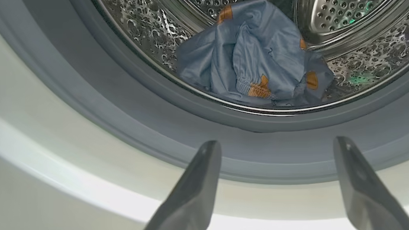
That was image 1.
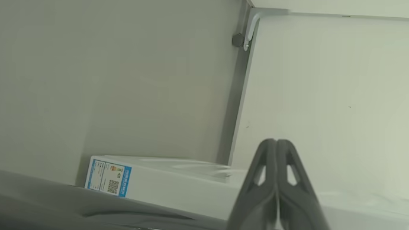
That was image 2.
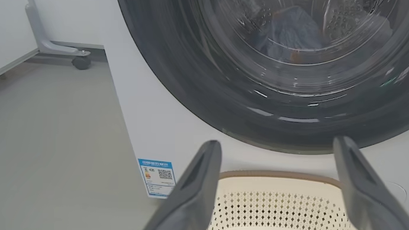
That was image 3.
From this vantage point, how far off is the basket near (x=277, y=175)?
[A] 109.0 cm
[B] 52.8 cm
[B] 52.8 cm
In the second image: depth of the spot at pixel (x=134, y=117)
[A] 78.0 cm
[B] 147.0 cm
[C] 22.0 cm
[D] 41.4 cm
[A] 78.0 cm
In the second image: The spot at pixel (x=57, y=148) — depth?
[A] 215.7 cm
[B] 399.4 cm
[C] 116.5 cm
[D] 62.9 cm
[D] 62.9 cm
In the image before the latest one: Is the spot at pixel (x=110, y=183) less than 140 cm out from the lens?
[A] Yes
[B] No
[A] Yes
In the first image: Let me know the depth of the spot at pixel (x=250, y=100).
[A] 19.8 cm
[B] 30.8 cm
[B] 30.8 cm
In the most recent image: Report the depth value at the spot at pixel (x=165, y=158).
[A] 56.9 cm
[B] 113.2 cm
[A] 56.9 cm
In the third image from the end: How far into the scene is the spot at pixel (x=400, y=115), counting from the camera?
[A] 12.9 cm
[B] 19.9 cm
[B] 19.9 cm
